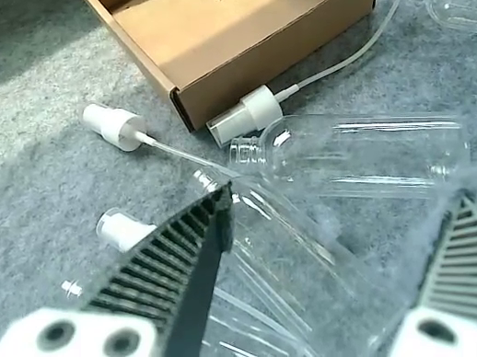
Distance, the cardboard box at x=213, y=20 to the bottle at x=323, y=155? 0.136 metres
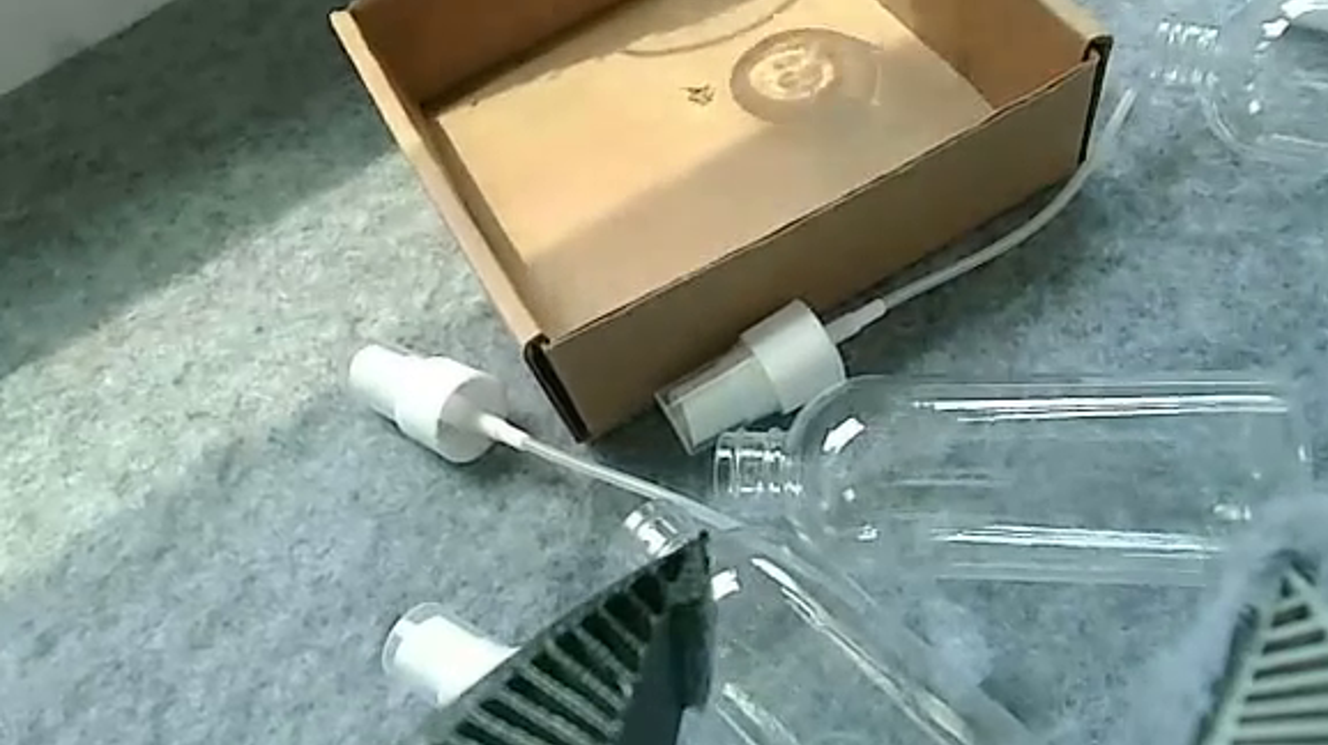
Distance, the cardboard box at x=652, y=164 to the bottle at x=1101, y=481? 0.155 metres
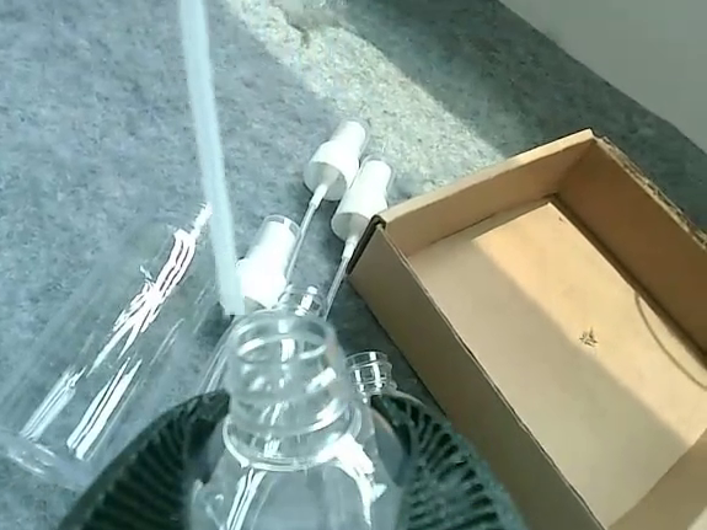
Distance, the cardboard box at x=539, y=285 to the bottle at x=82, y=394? 0.211 metres
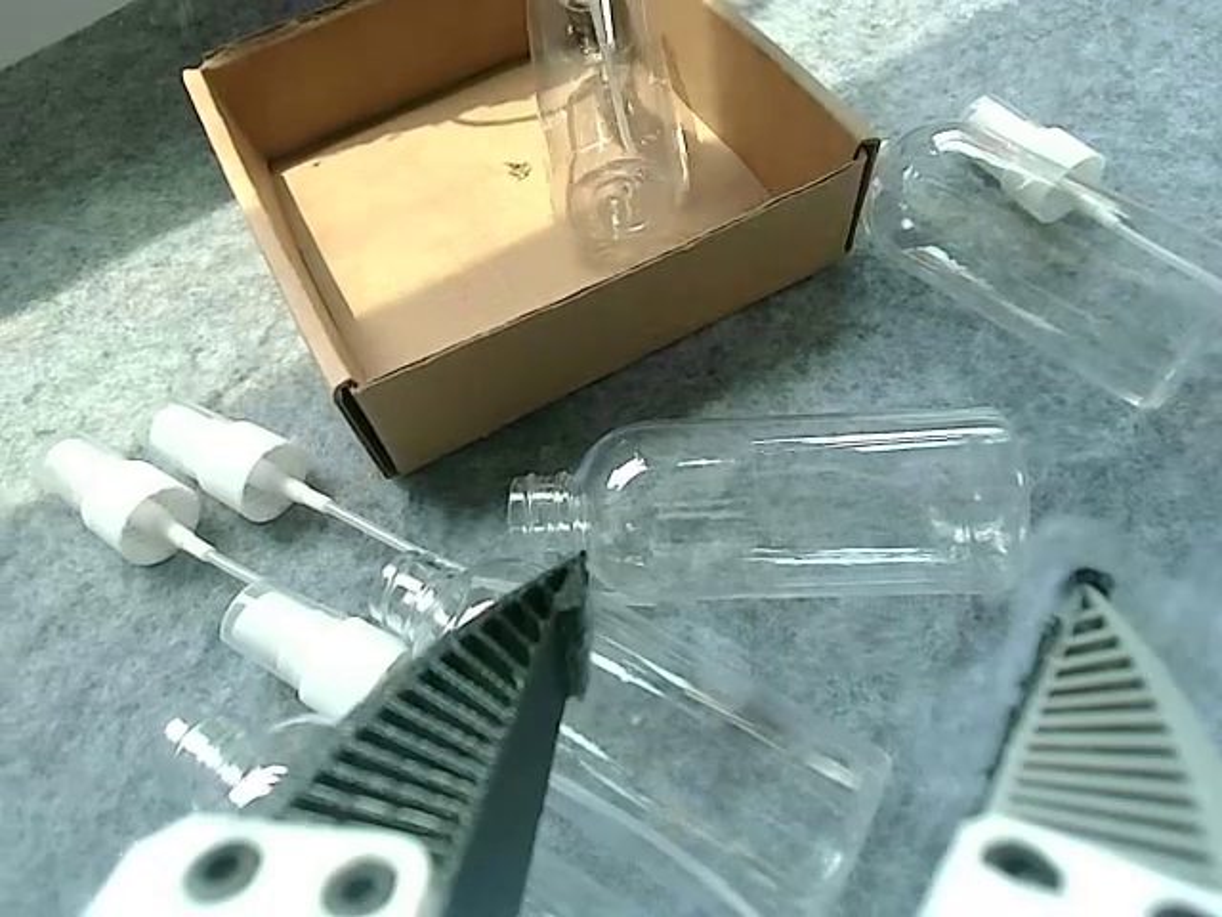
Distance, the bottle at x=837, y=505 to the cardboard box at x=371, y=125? 0.216 metres
